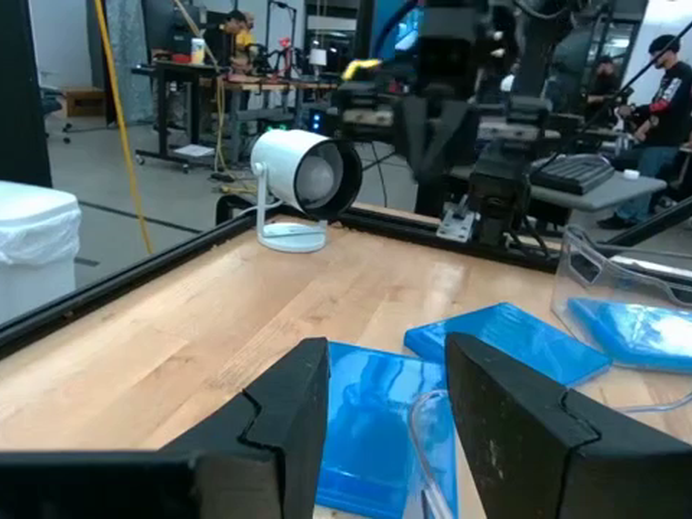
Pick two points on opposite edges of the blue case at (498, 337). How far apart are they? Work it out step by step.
Real size ≈ 19.0 cm
Opposite edges: (427, 324), (606, 357)
Size in pixels = √((606 − 427)² + (357 − 324)²) = 182 px
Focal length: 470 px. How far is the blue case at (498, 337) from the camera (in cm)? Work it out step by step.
Distance = focal length × real size ÷ size in pixels = 470 × 19.0 ÷ 182 = 49.1 cm
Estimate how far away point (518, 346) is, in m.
0.484
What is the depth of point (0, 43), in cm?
189.8
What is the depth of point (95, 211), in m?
3.149
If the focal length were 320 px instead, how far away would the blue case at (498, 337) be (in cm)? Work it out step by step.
Distance = focal length × real size ÷ size in pixels = 320 × 19.0 ÷ 182 = 33.4 cm
